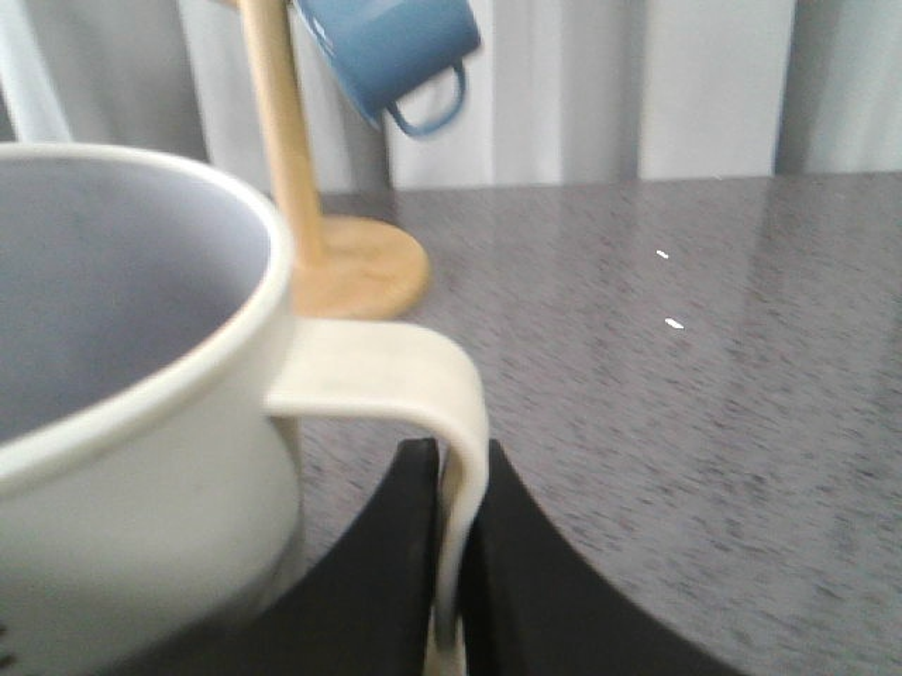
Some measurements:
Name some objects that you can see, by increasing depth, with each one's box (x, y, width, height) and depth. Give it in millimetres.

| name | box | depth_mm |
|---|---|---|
| blue mug | [295, 0, 186, 137] | 301 |
| wooden mug rack | [237, 0, 193, 320] | 370 |

